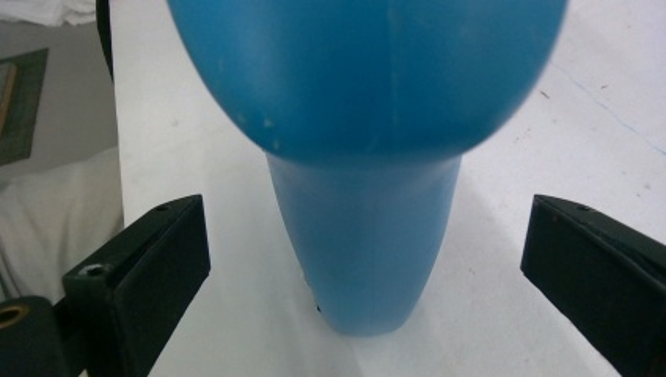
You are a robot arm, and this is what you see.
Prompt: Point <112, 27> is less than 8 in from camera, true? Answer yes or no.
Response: no

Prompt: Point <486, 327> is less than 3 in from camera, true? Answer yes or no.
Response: no

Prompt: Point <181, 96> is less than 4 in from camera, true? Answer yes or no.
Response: no

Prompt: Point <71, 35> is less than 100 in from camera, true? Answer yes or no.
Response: yes

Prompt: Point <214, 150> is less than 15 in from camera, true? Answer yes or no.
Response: yes

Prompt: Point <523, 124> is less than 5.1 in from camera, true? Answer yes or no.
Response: no

